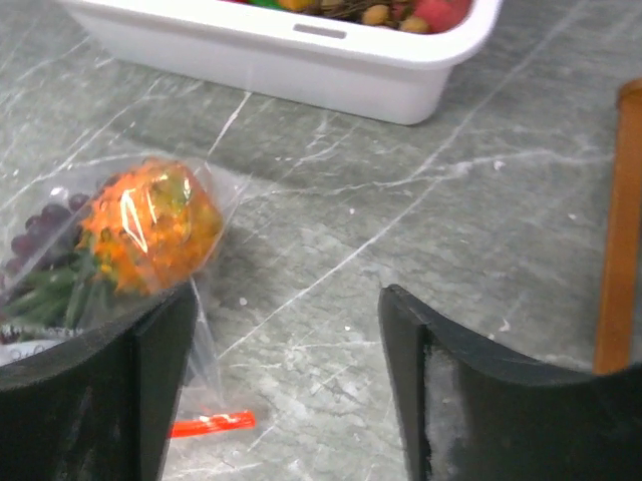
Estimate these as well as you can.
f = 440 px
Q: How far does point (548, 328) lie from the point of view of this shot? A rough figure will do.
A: ~36 cm
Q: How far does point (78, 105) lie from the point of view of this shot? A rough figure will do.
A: ~48 cm
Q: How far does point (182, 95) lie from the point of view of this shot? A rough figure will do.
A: ~47 cm
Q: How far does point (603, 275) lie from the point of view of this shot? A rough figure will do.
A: ~36 cm
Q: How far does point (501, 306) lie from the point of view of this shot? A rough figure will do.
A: ~37 cm
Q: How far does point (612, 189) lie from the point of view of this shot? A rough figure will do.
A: ~37 cm
